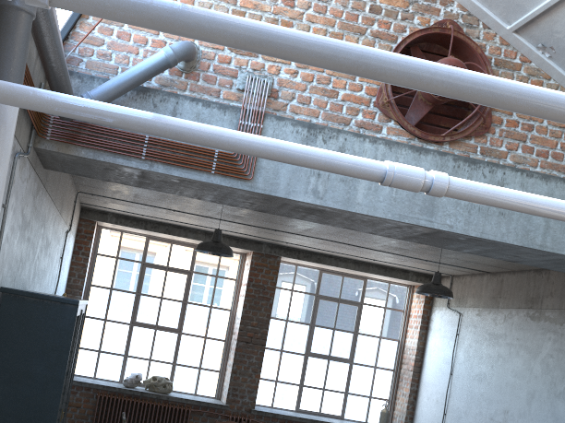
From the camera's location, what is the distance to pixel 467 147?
7.30 metres

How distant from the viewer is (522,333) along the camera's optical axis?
1217 centimetres

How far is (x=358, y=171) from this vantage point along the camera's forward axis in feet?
11.8

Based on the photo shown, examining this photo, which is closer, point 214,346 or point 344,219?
point 344,219

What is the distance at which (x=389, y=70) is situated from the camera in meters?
2.30

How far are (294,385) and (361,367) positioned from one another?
1.41 m

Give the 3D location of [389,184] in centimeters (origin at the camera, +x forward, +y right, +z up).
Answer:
(364, 47, 12)

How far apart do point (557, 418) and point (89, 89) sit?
765 cm

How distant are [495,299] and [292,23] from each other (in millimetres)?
7642

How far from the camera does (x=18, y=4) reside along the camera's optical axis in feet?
11.8

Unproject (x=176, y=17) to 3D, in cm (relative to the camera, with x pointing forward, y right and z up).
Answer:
(219, -28, 51)

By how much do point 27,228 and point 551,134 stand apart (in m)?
4.70

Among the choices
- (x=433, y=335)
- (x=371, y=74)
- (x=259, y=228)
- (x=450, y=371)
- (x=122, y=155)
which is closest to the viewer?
(x=371, y=74)

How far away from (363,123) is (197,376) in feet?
31.2

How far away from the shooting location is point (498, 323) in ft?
42.5

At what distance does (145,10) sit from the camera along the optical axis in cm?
217

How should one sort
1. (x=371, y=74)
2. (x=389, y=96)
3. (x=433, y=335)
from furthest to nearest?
(x=433, y=335)
(x=389, y=96)
(x=371, y=74)

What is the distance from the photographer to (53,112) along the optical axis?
11.1 ft

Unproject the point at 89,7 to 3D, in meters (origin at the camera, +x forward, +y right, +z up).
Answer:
(2.16, -0.51, 0.53)

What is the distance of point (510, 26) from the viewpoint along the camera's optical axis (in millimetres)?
7255

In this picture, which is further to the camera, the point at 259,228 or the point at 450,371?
the point at 450,371

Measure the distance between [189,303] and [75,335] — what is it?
874 cm
